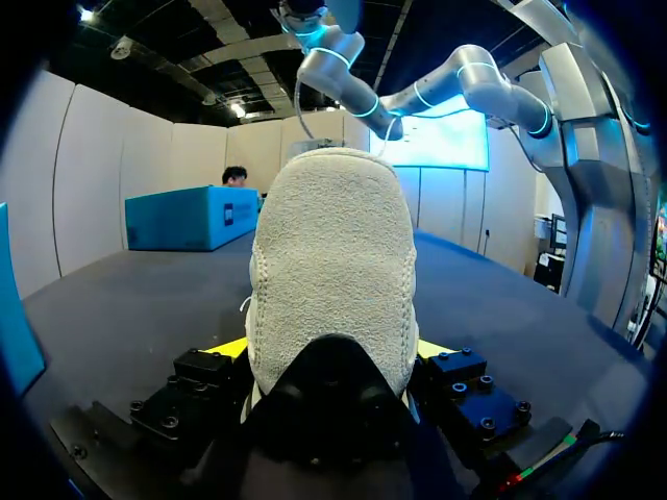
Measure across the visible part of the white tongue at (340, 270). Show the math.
Physical size ≈ 6.8 cm
Endpoints: (251, 269), (413, 271)
Apparent size = √((413 - 251)² + (271 - 269)²) = 162 px
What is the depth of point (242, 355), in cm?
8.7
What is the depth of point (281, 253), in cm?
8.6
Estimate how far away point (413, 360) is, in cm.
8.3
